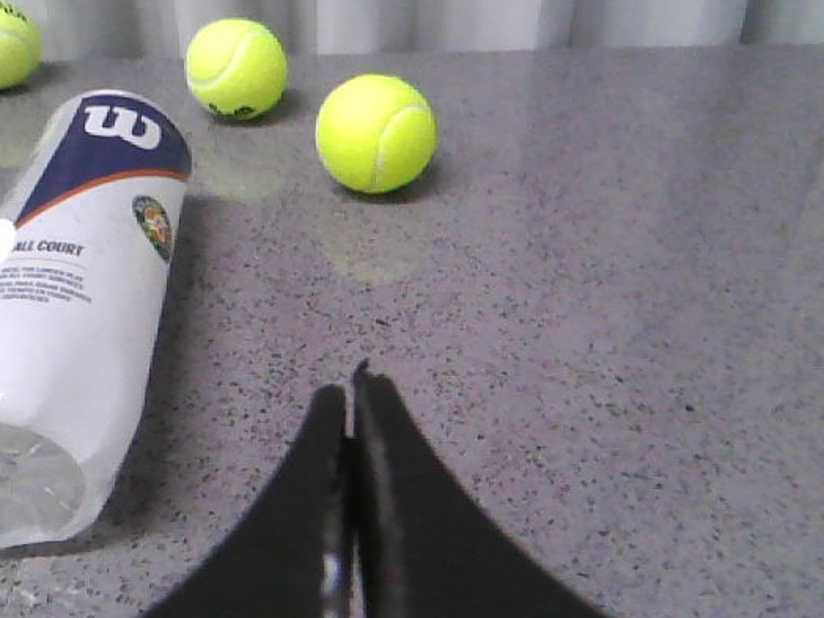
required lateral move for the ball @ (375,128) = right
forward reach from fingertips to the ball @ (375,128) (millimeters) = 306
